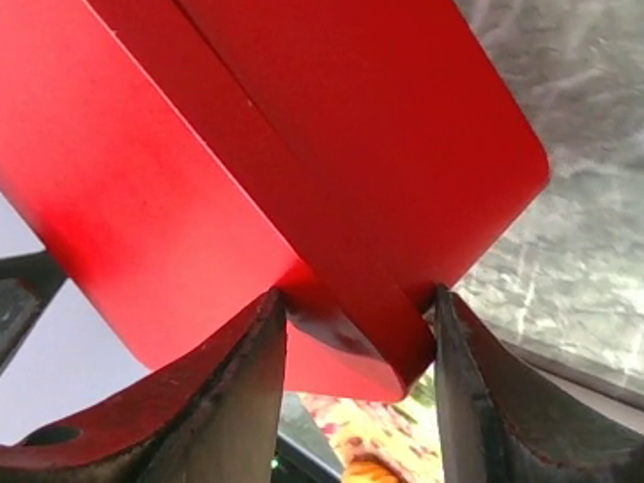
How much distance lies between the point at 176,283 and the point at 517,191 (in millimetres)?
94

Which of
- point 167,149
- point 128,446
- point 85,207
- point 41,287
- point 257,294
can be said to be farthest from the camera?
point 41,287

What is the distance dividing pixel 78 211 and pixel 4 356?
0.493 feet

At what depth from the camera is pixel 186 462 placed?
0.253 feet

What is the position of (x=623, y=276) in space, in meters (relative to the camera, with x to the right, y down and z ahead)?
(0.075, 0.009, 0.167)

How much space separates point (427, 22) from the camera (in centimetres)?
13.9

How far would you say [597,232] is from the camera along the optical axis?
16.4 centimetres

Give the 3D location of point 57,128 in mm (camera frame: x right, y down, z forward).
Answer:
(-62, -27, 168)

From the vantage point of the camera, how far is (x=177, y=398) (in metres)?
0.088

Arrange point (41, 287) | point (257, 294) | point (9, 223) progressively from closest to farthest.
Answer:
point (257, 294), point (41, 287), point (9, 223)

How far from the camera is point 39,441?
75 mm

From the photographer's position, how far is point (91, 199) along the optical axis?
0.192 m

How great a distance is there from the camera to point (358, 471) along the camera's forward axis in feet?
1.368

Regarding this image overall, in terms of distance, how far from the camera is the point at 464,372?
0.097 m

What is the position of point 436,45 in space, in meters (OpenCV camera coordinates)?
(0.023, -0.040, 0.140)

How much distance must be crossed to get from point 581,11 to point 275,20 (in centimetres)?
5.8

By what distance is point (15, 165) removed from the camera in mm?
230

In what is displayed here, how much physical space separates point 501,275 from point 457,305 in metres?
0.081

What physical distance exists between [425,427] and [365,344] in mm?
204

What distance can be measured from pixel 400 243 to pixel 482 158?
0.027m

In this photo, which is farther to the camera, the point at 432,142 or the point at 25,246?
the point at 25,246

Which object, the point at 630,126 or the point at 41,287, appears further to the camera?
the point at 41,287

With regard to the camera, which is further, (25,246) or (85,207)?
(25,246)
